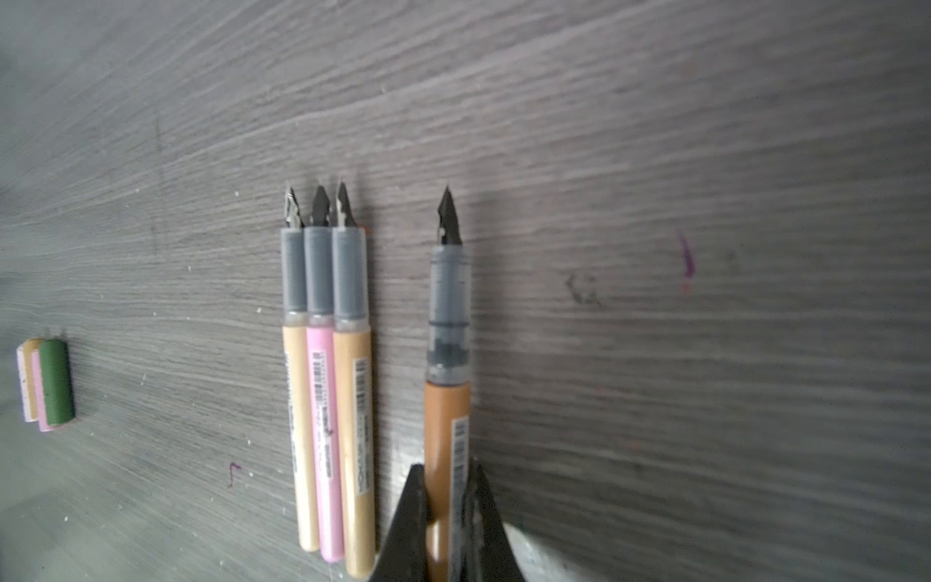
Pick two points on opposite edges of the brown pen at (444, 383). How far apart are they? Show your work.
Real span ≈ 1.1 cm
Edges: (426, 383), (470, 384)
Span in the image = √((470 − 426)² + (384 − 383)²) = 44 px
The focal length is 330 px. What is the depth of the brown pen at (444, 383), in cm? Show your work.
Distance from the camera = focal length × real span / span in the image = 330 × 1.1 / 44 = 8.3 cm
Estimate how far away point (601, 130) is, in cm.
7.6
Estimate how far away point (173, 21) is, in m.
0.148
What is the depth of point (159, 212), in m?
0.166
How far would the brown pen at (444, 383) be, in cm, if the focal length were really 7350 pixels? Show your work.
Distance from the camera = focal length × real span / span in the image = 7350 × 1.1 / 44 = 183.8 cm
